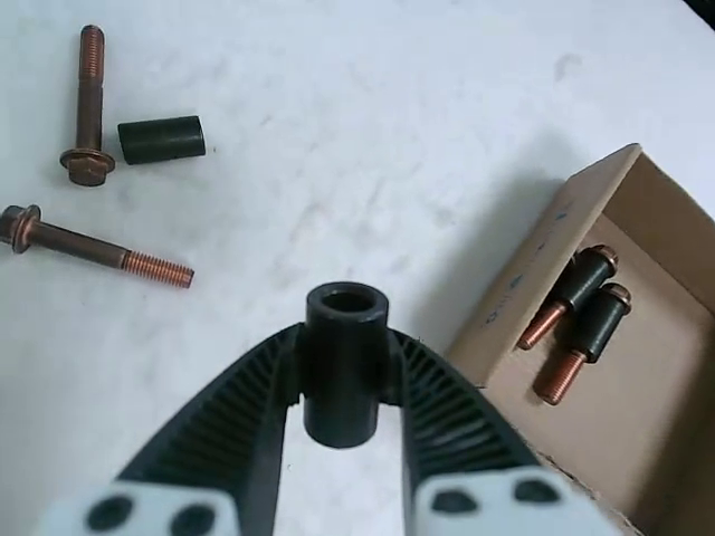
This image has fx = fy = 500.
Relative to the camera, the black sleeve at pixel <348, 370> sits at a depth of 0.121 m.
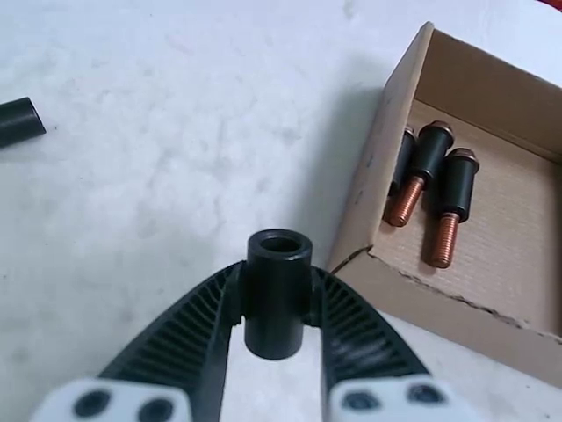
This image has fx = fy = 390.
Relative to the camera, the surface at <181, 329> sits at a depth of 0.096 m.
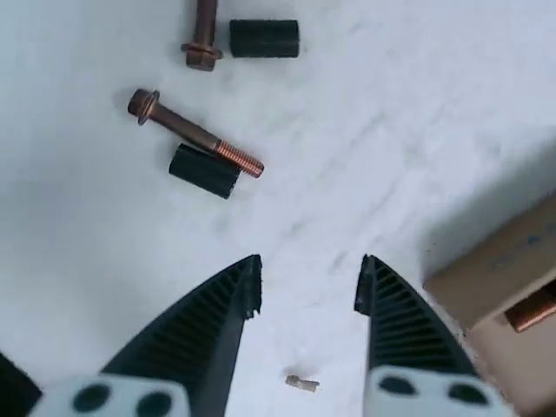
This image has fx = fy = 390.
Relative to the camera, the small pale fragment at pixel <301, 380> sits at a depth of 0.237 m.
